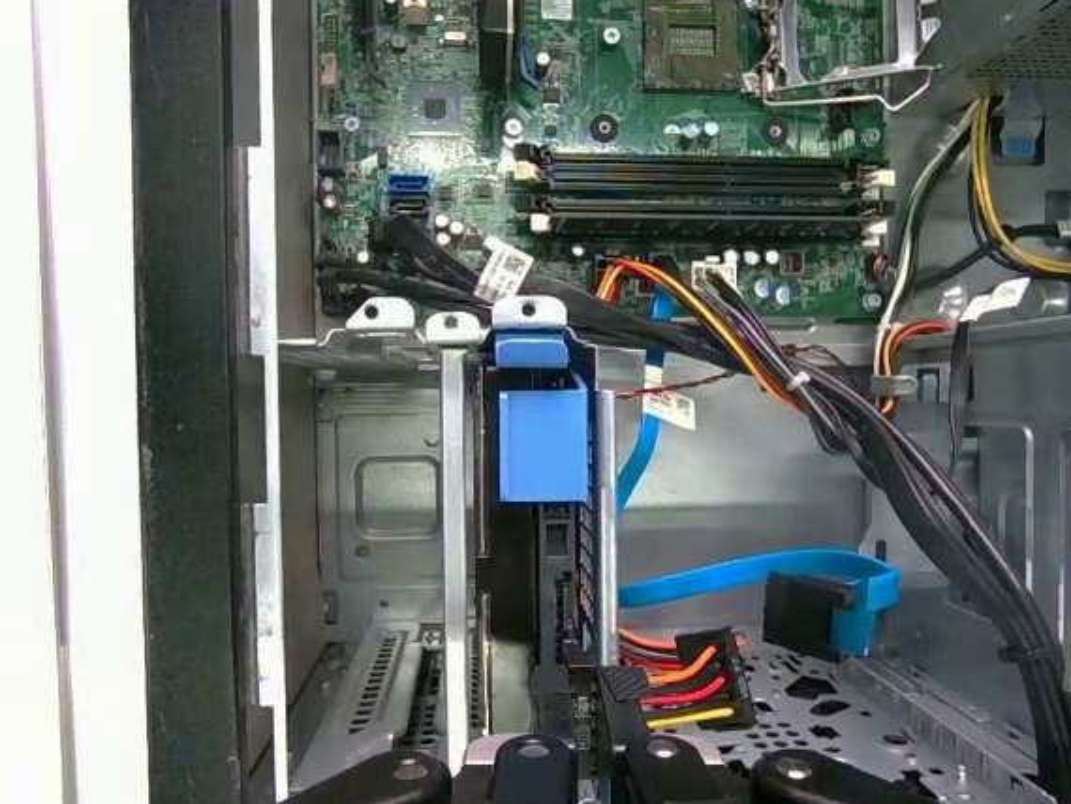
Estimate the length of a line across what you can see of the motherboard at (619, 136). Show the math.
Actual span ~ 24.3 cm
Endpoints: (316, 136), (882, 136)
Apparent span = 882 - 316 = 566 px
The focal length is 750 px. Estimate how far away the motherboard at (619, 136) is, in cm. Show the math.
Depth = focal length * actual span / apparent span = 750 * 24.3 / 566 = 32.2 cm
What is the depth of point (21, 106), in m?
0.32
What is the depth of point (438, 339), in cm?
17.3
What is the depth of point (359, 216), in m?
0.31
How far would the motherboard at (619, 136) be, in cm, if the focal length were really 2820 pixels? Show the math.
Depth = focal length * actual span / apparent span = 2820 * 24.3 / 566 = 121.1 cm
